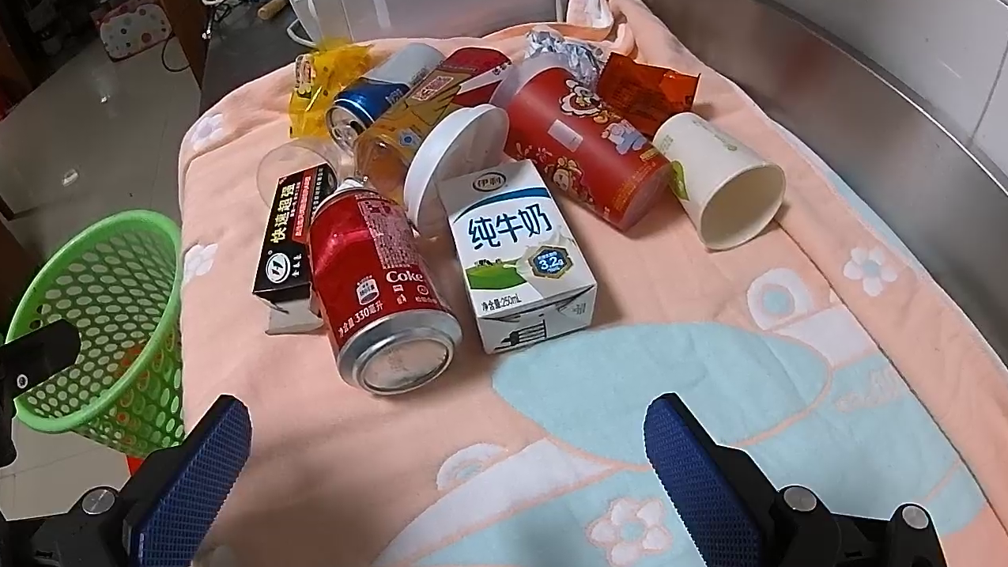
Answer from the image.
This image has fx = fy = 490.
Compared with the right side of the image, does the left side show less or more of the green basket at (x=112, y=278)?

more

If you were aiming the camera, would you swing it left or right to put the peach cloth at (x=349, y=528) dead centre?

left

